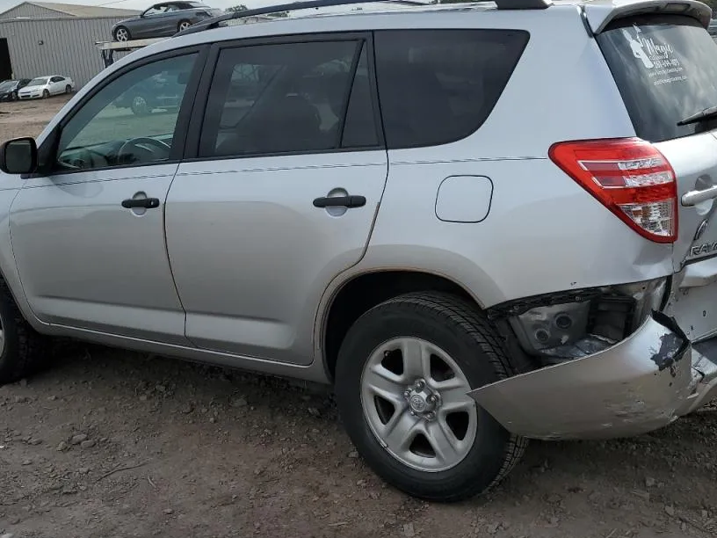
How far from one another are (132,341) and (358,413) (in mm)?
1406

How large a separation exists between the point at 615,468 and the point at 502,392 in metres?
0.91

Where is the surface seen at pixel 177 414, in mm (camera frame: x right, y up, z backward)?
(-908, -729, -4560)

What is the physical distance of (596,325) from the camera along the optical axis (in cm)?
295

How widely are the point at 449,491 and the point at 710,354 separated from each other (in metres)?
1.08

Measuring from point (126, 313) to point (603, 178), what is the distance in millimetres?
2448

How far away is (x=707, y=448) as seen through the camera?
373 centimetres

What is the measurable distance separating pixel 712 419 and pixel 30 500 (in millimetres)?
2967

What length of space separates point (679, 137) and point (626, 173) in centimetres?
41

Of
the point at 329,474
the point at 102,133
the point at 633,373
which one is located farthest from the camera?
the point at 102,133

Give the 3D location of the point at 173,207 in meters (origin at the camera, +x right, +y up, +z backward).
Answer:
(-0.81, 0.27, -3.97)

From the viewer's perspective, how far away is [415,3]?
3619mm

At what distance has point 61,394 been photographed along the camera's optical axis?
4.94m

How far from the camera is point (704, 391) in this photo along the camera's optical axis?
3043 millimetres

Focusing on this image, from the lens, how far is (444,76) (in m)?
3.35

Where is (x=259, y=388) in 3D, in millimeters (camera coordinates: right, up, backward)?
(-518, -625, -4758)

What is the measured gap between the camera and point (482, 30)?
328 centimetres

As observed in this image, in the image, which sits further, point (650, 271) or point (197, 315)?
point (197, 315)

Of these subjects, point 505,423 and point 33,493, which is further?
point 33,493

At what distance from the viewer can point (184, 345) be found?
13.7ft

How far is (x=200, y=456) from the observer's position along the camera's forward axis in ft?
13.4

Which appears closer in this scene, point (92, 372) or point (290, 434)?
point (290, 434)

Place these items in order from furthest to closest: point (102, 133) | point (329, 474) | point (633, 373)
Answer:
point (102, 133) > point (329, 474) > point (633, 373)
